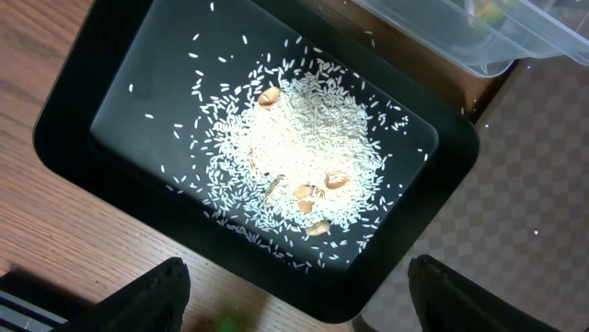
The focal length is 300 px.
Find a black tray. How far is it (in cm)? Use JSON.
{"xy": [63, 138], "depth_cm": 22.1}
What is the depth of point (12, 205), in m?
0.25
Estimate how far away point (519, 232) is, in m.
0.26
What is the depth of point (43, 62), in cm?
23.0
